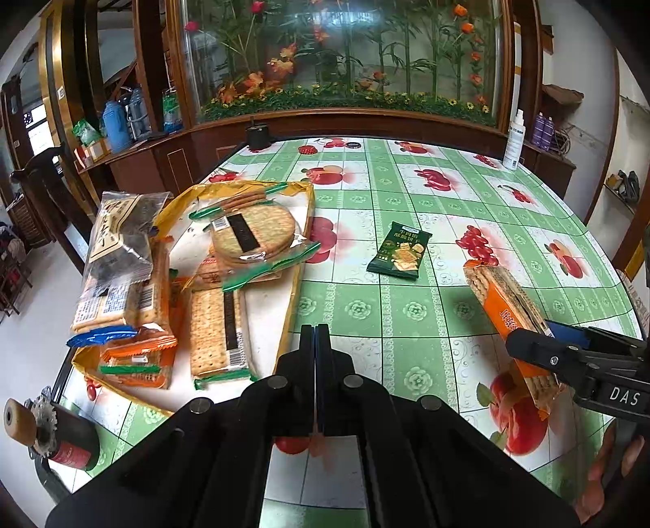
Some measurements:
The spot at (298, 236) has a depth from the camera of 0.202 metres.
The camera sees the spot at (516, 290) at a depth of 0.134 metres.
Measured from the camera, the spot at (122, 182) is 1.188 metres away.
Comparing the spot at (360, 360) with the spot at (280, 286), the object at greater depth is the spot at (280, 286).
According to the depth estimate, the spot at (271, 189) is 0.294 metres from the camera.
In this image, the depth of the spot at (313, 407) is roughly 0.070 metres.
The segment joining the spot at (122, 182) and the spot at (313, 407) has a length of 1.743 metres.
